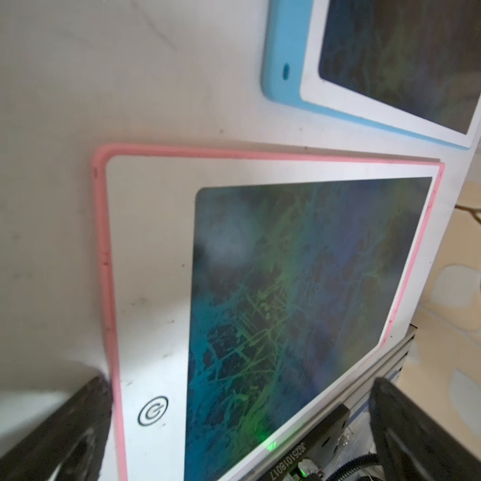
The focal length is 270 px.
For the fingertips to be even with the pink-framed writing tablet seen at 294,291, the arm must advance 6 centimetres.
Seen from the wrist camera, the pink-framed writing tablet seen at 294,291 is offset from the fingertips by 3 centimetres to the right.
